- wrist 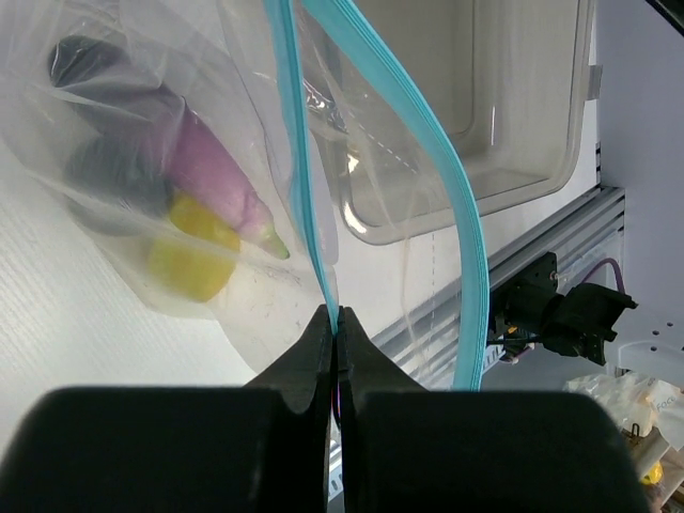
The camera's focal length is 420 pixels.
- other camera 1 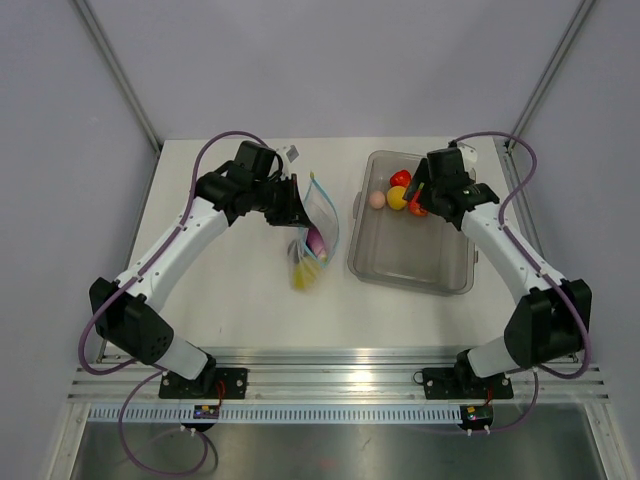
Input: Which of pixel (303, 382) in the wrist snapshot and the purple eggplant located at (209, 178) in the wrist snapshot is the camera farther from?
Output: the purple eggplant located at (209, 178) in the wrist snapshot
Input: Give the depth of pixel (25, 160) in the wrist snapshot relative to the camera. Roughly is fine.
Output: roughly 266 mm
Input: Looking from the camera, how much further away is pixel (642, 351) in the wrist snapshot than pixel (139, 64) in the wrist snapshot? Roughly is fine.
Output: roughly 153 mm
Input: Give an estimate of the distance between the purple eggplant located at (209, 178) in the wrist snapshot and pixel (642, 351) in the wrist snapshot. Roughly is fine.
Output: roughly 463 mm
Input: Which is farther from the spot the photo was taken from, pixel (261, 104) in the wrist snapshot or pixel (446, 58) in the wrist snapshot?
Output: pixel (446, 58) in the wrist snapshot
